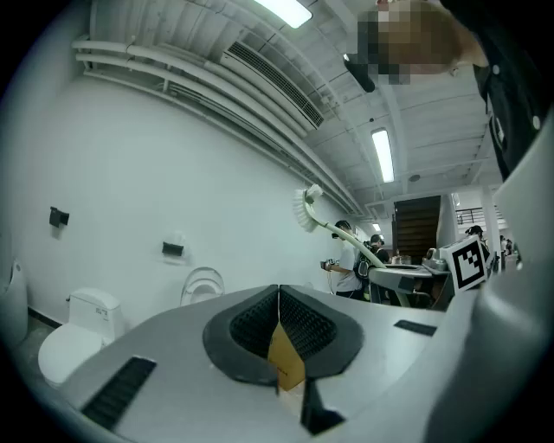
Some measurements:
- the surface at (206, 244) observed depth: 1.29 metres
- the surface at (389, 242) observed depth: 4.28 metres
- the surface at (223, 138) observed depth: 1.43 metres
